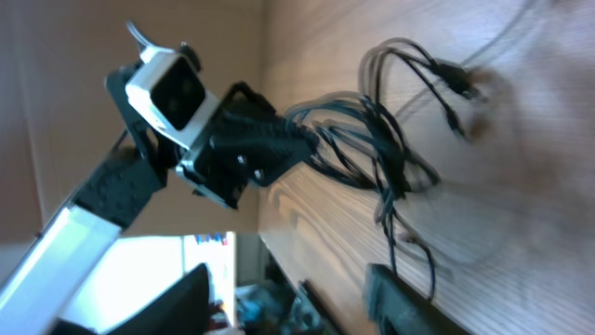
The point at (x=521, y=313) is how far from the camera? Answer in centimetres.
23.2 cm.
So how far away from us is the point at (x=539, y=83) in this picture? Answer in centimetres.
21.4 cm.
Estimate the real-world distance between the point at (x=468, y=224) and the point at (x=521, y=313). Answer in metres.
0.075 m.
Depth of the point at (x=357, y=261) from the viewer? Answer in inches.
17.5 in.
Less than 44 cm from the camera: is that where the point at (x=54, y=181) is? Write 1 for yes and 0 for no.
0
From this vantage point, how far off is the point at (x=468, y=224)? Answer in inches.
10.7 in.
